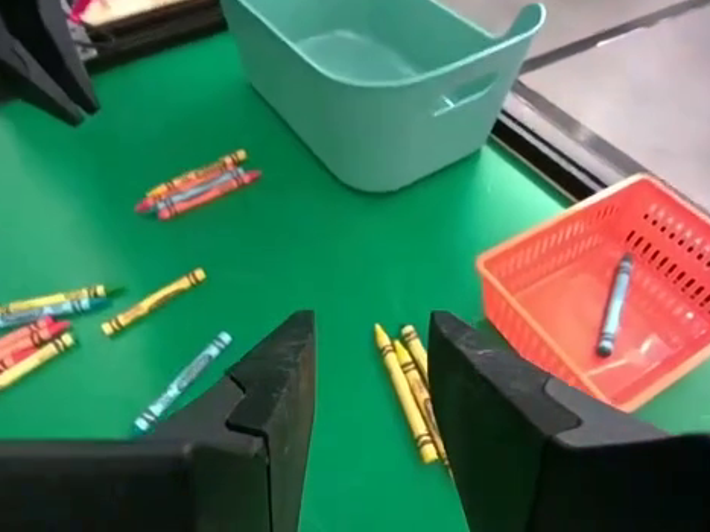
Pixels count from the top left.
- To have a horizontal scan of the image reach the yellow-green crayon at column 96, row 291 before the orange-red crayon at column 244, row 180, should it begin at the right or left edge? Answer in JSON.
- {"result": "left"}
- If a gripper meant to grasp the rightmost of the yellow-green crayon at column 96, row 291 or the orange-red crayon at column 244, row 180 in the image slipped onto the other one, which did it end up grasping? Answer in JSON.
- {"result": "the yellow-green crayon"}
- Where should a robot be, left or right of the orange basket at column 707, row 288, to pull it away from the side edge of the picture it's nearest? Answer in JSON.
- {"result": "left"}
- Suppose you stand behind the camera facing the same way. Which shoulder, right or left, is the orange basket at column 707, row 288 farther from? Answer in JSON.
- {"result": "left"}
